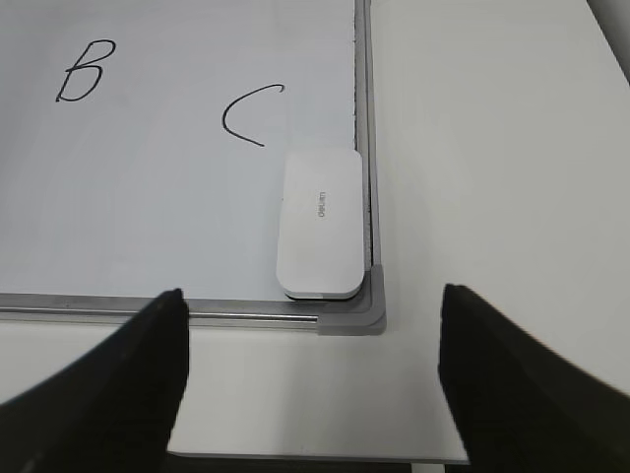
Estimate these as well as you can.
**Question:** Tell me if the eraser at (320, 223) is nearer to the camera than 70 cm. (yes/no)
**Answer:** Yes

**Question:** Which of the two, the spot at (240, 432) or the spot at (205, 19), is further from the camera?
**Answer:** The spot at (205, 19)

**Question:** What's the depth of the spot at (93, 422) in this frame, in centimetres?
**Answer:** 7.2 cm

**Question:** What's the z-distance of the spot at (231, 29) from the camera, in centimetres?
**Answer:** 52.8 cm

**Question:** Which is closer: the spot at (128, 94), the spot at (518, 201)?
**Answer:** The spot at (518, 201)

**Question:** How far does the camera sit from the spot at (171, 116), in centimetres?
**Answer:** 45.3 cm

